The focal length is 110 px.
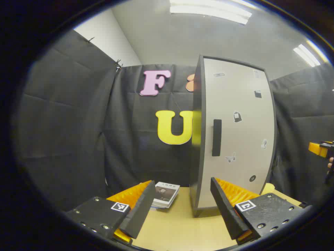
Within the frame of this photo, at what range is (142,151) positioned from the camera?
3.091 ft

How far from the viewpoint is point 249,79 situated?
39.9 cm

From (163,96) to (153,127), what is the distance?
0.34 m

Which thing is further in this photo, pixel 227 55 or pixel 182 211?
pixel 227 55

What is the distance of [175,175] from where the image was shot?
0.89 meters

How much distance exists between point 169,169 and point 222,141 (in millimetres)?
655

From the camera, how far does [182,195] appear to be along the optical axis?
2.291ft

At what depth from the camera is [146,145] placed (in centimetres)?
94.5

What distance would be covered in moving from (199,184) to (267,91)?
627 millimetres

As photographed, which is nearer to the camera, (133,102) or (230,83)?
(230,83)

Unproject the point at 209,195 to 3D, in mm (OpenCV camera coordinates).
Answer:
(177, 356, 374)

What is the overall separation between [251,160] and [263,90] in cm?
41.5

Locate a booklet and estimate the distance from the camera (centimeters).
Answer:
(166, 194), 57.8 centimeters

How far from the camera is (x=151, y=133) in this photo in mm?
954

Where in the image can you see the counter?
[176,230]

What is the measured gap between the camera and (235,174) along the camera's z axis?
375mm

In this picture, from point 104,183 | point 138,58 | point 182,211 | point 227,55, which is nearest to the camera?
point 182,211

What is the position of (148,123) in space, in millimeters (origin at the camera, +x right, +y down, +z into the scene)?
(-166, -23, 978)

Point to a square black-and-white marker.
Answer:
(120, 207)

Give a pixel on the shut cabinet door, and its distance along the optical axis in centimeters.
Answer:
(238, 132), 39.0 centimeters

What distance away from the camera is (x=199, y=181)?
389 millimetres
